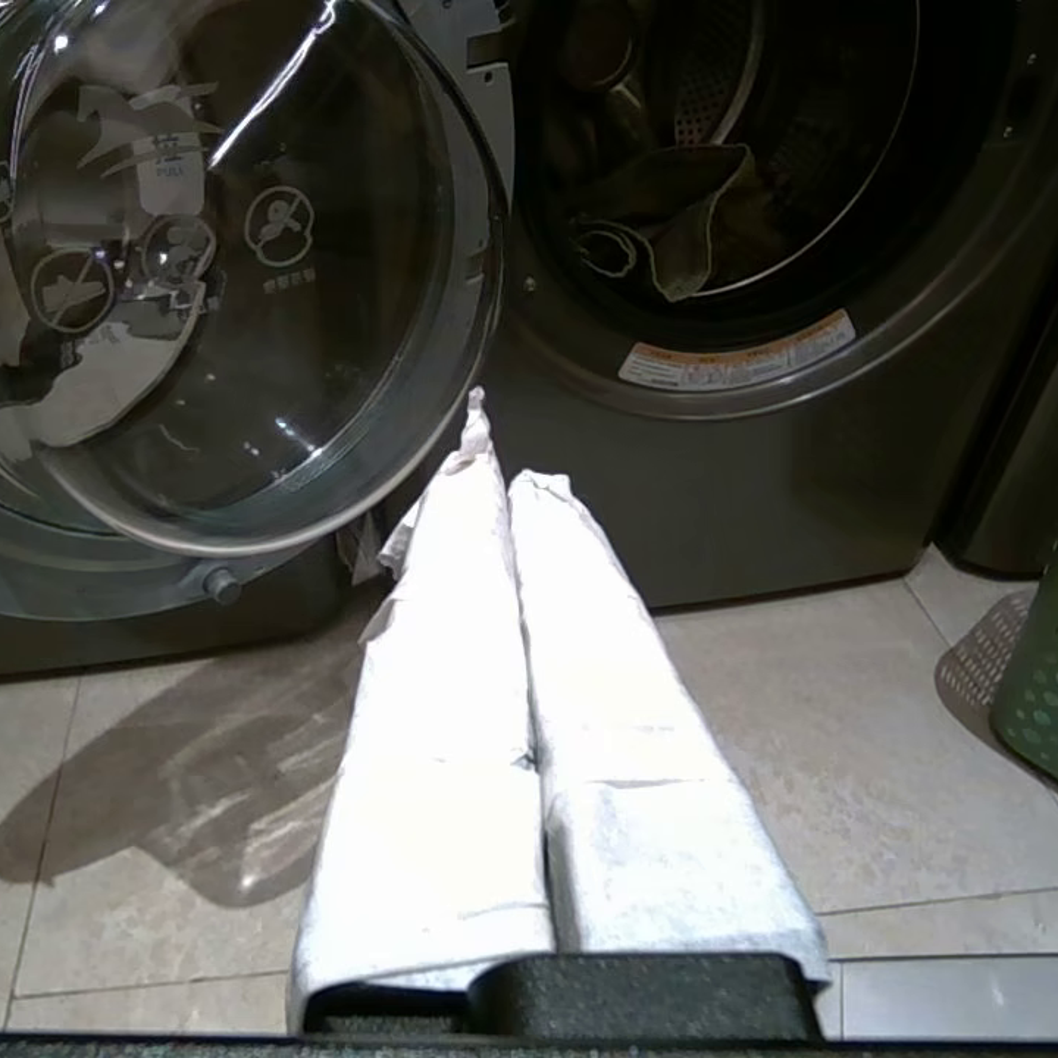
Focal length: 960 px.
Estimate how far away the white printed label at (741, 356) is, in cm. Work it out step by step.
Physical size ≈ 24.5 cm
Edges: (619, 377), (854, 338)
Size in pixels = sqrt((854 - 619)^2 + (377 - 338)^2) = 238 px
Depth = focal length * physical size / size in pixels = 960 * 24.5 / 238 = 98.8 cm
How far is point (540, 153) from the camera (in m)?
0.828
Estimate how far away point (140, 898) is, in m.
0.894
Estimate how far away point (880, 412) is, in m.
1.002
